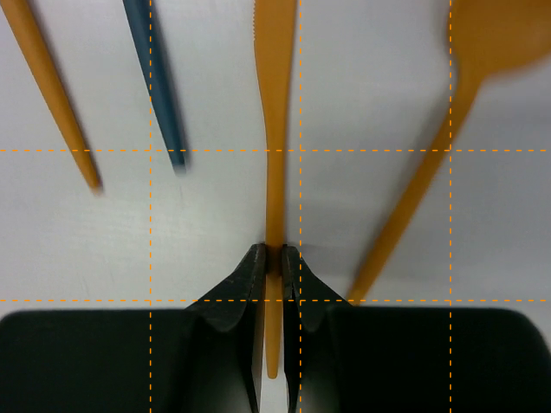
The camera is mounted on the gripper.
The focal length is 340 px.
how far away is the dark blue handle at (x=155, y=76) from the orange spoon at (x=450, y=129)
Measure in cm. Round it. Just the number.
11
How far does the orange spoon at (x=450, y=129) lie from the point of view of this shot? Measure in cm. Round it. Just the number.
13
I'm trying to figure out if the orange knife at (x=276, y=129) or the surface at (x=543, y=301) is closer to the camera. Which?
orange knife at (x=276, y=129)
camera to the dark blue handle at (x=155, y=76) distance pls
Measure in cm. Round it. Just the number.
12
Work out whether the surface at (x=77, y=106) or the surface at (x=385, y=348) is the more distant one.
surface at (x=77, y=106)
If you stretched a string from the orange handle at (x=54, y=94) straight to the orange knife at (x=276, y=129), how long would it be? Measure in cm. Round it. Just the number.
9
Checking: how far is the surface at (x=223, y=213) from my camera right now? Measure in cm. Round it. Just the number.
14
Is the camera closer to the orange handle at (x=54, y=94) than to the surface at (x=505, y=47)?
Nope.
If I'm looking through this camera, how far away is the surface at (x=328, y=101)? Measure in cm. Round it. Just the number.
13
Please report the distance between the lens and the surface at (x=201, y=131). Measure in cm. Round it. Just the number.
13
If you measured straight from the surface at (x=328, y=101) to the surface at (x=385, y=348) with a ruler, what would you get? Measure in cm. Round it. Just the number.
11
